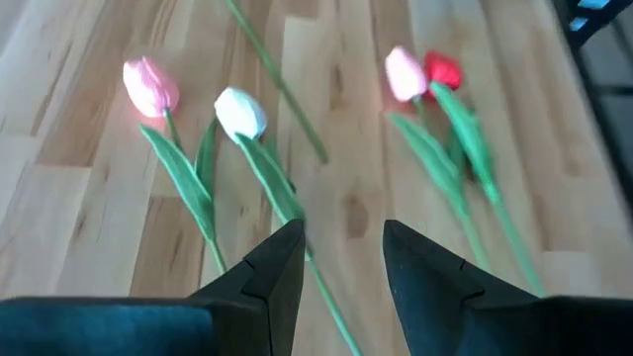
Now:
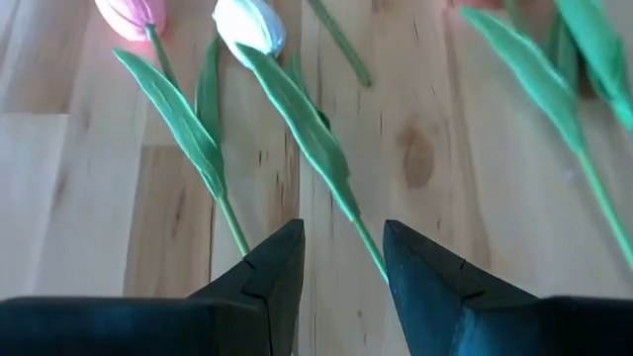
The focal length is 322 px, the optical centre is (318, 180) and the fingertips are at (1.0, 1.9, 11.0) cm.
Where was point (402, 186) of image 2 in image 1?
[345, 236]
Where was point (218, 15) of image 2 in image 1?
[218, 105]
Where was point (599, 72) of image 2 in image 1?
[476, 166]
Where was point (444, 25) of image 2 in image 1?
[380, 123]
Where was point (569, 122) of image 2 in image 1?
[457, 197]
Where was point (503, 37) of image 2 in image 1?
[416, 137]
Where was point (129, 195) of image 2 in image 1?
[136, 233]
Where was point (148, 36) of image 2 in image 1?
[164, 115]
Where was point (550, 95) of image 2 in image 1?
[445, 179]
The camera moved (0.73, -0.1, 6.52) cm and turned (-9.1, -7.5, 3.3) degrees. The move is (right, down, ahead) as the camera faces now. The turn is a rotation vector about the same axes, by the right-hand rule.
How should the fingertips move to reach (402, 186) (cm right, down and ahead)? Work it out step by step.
In image 1: (345, 236)
Lens distortion: small
Without the rotation = (345, 236) rotated by (9.1, 7.5, -3.3) degrees = (389, 182)
Shift in x = 389 - 402 = -13 px
Pixels from centre = 389 - 318 = 71 px
Depth = (focal length * move right - pixels from centre * move ahead) / shift = (322 * 0.73 - 71 * 6.52) / (-13) = (235.06 - 462.92) / (-13) = -227.86 / (-13) = 17.5 cm
Right of the camera = (x - centre x) * depth / focal length = (402 - 318) * 17.5 / 322 = 4.6 cm
Down from the camera = (y - centre y) * depth / focal length = (186 - 180) * 17.5 / 322 = 0.3 cm
From the fingertips = (right, down, depth) - fingertips = (4.6, 0.3, 17.5) - (1.0, 1.9, 11.0) = (3.6, -1.6, 6.5) cm
Between the fingers? no
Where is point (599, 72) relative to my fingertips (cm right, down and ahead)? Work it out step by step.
In image 1: (476, 166)
Lens distortion: small
Without the rotation = (476, 166) rotated by (9.1, 7.5, -3.3) degrees = (534, 99)
Shift in x = 534 - 599 = -65 px
Pixels from centre = 534 - 318 = 216 px
Depth = (focal length * move right - pixels from centre * move ahead) / shift = (322 * 0.73 - 216 * 6.52) / (-65) = (235.06 - 1408.32) / (-65) = -1173.26 / (-65) = 18.1 cm
Right of the camera ≈ 16.1 cm
Down from the camera ≈ -6.2 cm
From the fingertips = (right, down, depth) - fingertips = (16.1, -6.2, 18.1) - (1.0, 1.9, 11.0) = (15.1, -8.1, 7.1) cm
Between the fingers? no
